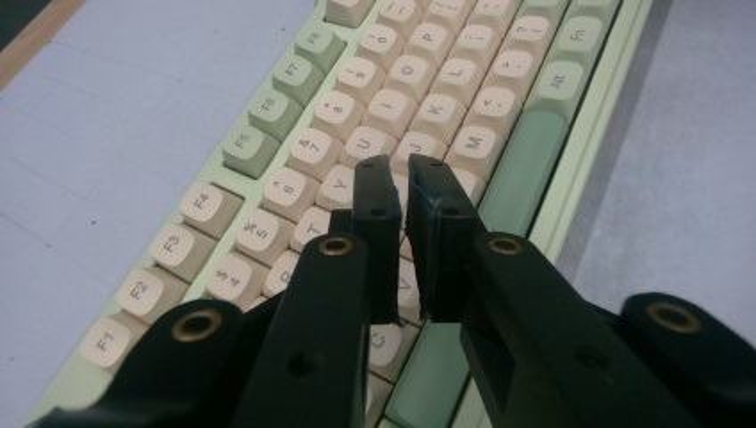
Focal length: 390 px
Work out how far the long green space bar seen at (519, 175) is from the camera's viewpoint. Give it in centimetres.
13.1 cm

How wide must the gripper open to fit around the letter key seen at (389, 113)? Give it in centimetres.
1.6 cm

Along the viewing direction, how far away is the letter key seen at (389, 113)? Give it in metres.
0.151 m

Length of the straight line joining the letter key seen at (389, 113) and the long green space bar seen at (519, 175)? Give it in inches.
2.1 in

